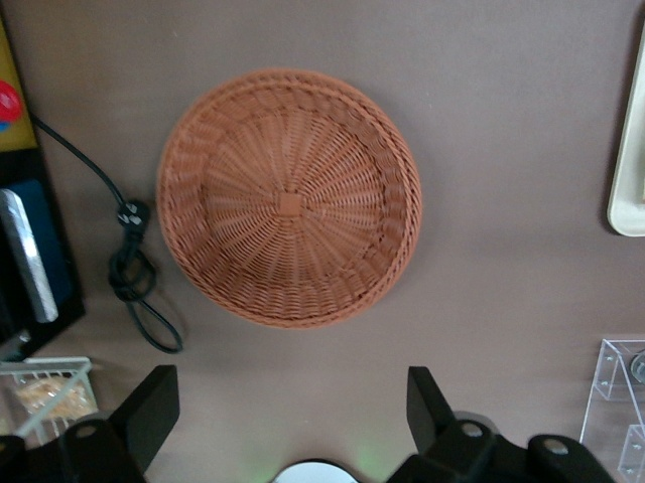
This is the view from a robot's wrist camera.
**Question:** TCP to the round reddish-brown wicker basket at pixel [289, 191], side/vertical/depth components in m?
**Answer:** Left 0.029 m, up 0.066 m, forward 0.323 m.

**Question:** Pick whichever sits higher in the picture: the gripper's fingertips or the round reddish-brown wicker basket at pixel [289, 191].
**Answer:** The round reddish-brown wicker basket at pixel [289, 191].

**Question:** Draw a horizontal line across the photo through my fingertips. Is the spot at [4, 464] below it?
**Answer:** Yes.

